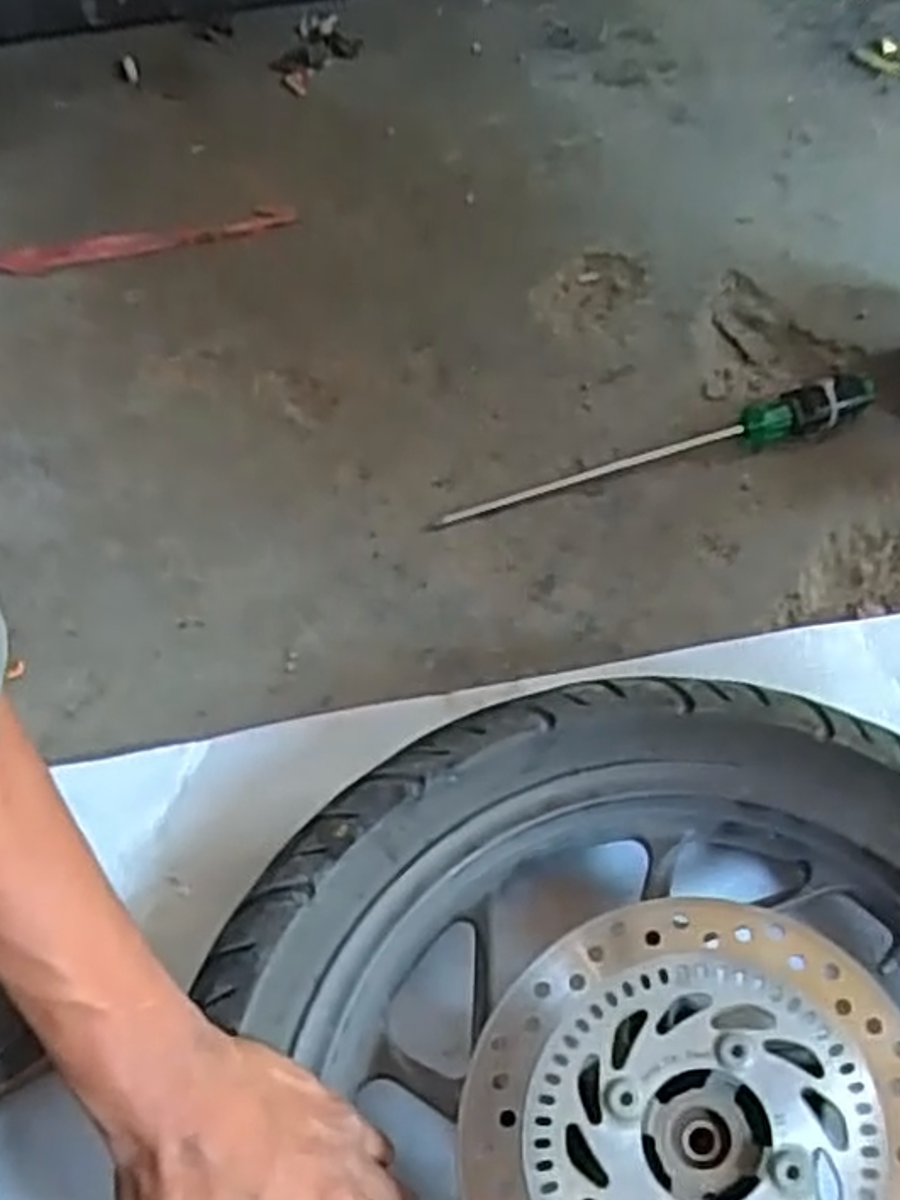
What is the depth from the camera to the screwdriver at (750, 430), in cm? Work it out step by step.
Edge pixels: (436, 531), (861, 376)
Real span parallel to the image plane ~ 32.0 cm
Apparent span = sqrt((861 - 436)**2 + (531 - 376)**2) = 452 px
Focal length ~ 1100 px
Depth = focal length * real span / apparent span = 1100 * 32.0 / 452 = 77.9 cm
